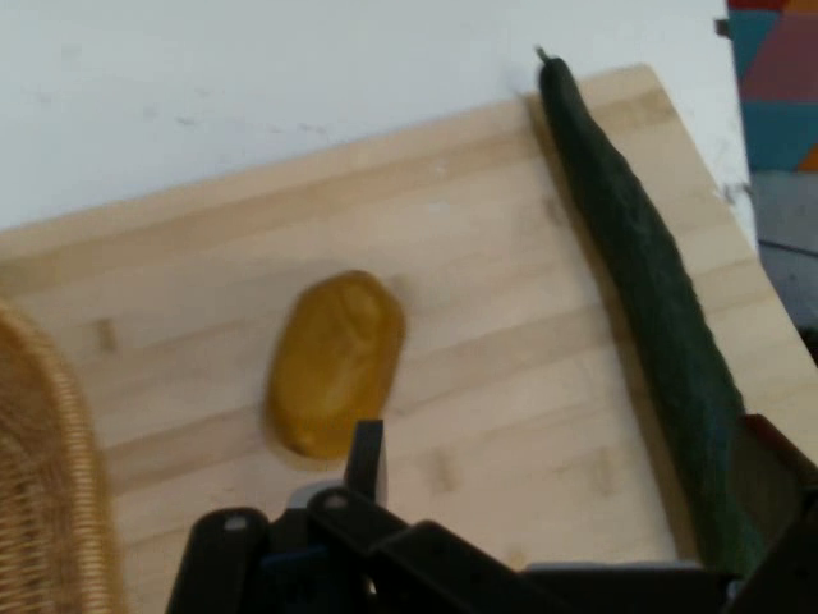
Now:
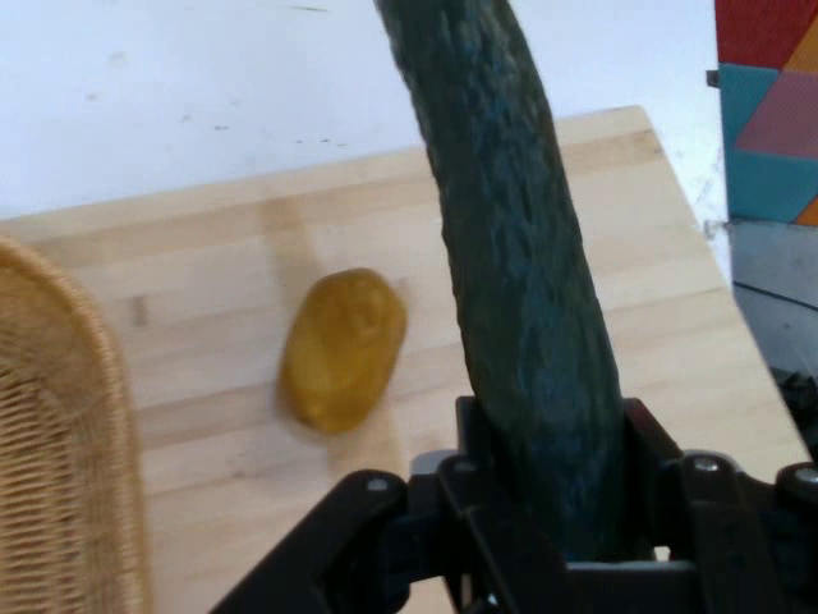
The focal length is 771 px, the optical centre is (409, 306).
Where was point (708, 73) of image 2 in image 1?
[717, 23]
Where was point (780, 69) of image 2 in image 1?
[780, 11]
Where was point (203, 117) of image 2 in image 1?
[162, 110]
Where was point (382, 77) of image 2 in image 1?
[357, 51]
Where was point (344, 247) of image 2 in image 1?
[329, 246]
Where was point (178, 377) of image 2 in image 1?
[154, 408]
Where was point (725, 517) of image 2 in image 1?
on the gripper
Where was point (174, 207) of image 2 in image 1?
[135, 215]
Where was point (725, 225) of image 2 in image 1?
[746, 188]
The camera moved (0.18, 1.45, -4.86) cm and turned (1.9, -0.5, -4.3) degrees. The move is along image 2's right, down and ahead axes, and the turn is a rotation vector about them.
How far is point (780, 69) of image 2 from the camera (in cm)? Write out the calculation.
Same point in image 1: (780, 11)
Lens distortion: small
With the camera's turn undone = (780, 11) rotated by (-1.9, 0.5, 4.3) degrees = (804, 67)
Parallax in x = 804 − 780 = 24 px
Pixels from centre = 804 − 409 = 395 px
Depth = (focal length × move right − pixels from centre × move ahead) / parallax = (771 × 0.18 − 395 × (-4.86)) / 24 = (138.78 − (-1919.7)) / 24 = 2058.48 / 24 = 85.8 cm
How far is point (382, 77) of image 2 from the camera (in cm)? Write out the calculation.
Same point in image 1: (357, 51)
Lens distortion: small
With the camera's turn undone = (357, 51) rotated by (-1.9, 0.5, 4.3) degrees = (382, 76)
Parallax in y = 76 − 77 = -1 px, too small to triangulate
Estimated depth ≈ 55.0 cm
